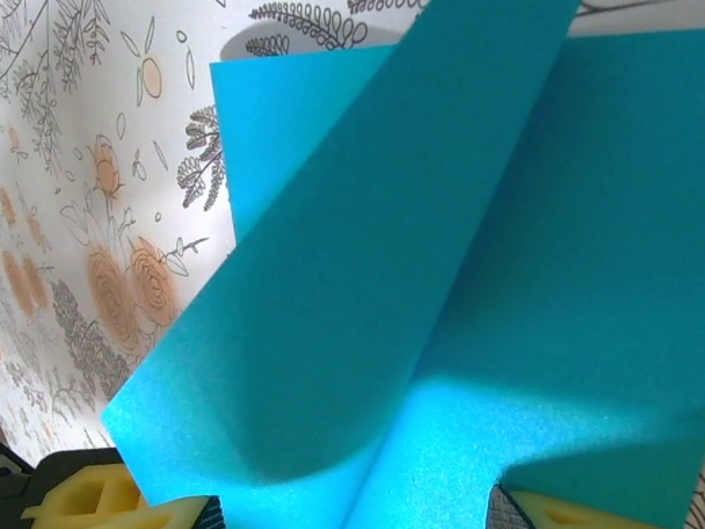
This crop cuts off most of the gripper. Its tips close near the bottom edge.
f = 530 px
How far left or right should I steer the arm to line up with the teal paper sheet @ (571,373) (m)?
My estimate is 0.03 metres right.

